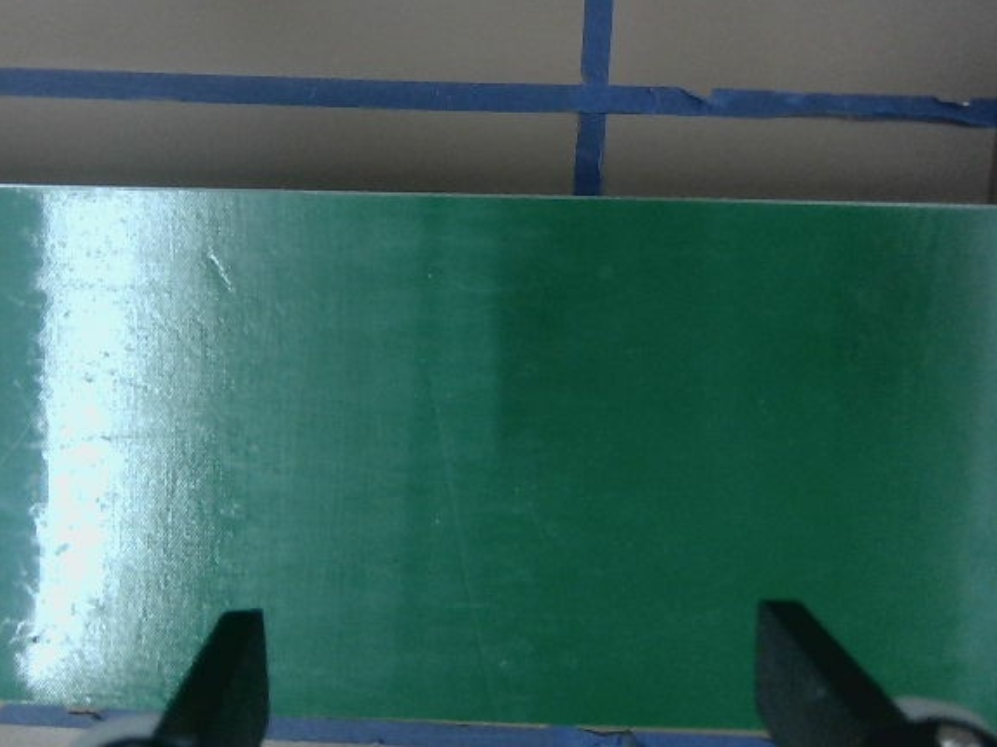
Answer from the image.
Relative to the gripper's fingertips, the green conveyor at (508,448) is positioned 0.6 centimeters right, 1.7 centimeters up and 7.1 centimeters forward.
